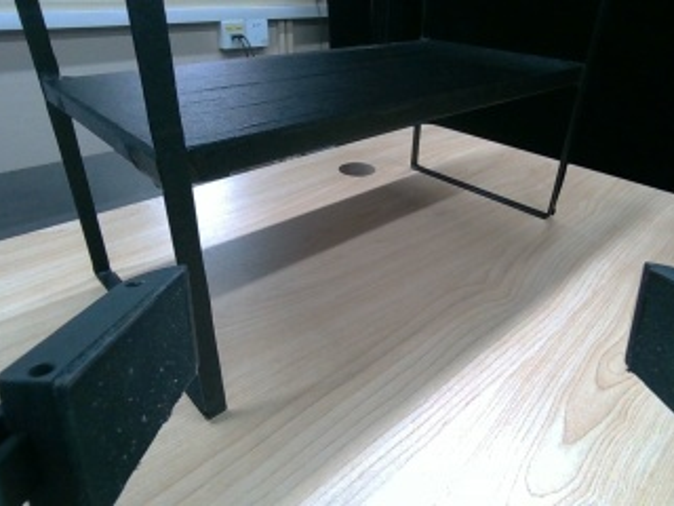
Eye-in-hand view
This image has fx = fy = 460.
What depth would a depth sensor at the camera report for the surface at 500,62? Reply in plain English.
Roughly 18.0 inches.
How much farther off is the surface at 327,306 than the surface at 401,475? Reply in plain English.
About 5.6 inches further away.
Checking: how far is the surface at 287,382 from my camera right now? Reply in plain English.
Roughly 13.0 inches from the viewpoint.
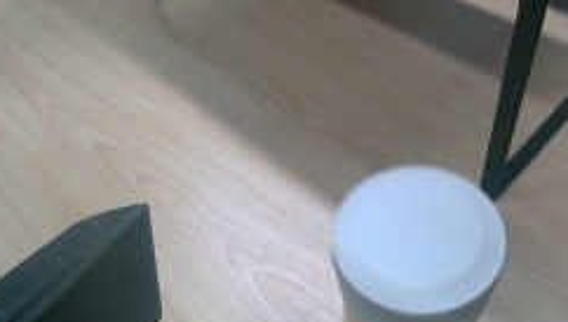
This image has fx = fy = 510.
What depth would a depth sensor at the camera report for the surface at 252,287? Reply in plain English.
Roughly 15.1 inches.
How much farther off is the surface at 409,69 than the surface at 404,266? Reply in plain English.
About 11.0 inches further away.
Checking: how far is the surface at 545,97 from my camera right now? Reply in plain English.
Roughly 18.0 inches from the viewpoint.
